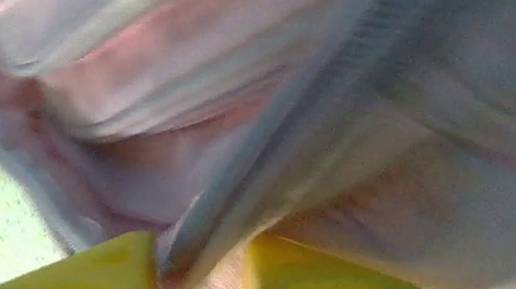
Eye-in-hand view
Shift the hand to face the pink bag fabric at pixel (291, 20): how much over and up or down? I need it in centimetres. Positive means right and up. [+2.4, +2.9]
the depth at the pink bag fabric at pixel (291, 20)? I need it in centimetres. 12.6
